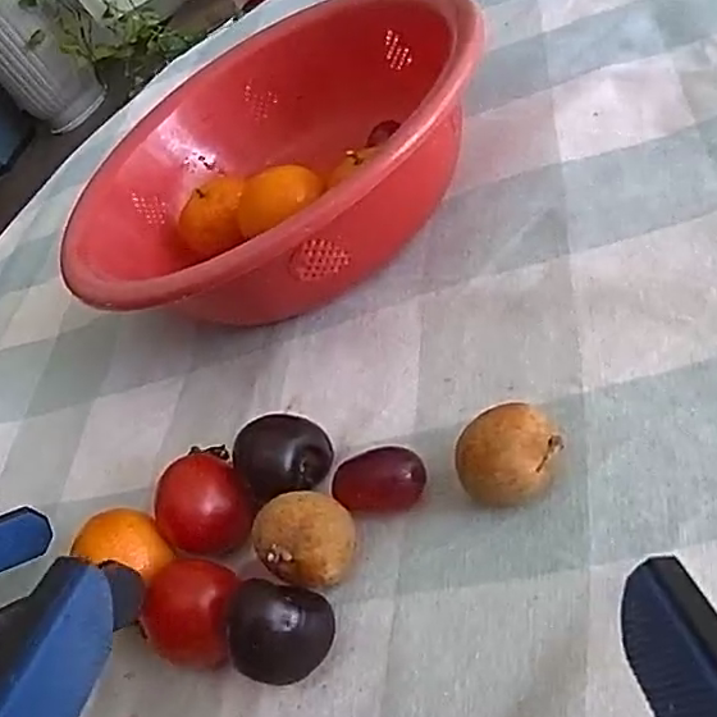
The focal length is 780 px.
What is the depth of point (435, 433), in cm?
23.1
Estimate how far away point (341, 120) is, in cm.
36.7
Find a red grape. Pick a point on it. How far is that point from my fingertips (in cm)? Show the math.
Where the fingertips would meet: at (369, 573), depth: about 12.9 cm
Red grape: at (379, 478), depth: about 21.3 cm
Forward = object depth - fingertip depth = 21.3 - 12.9 = 8.4 cm
Right of the fingertips: about 0.4 cm
Down from the fingertips: about -0.4 cm
Straight-line distance = sqrt(forward^2 + right^2 + down^2) = sqrt(8.4^2 + 0.4^2 + (-0.4)^2) = 8.4 cm
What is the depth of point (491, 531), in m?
0.20
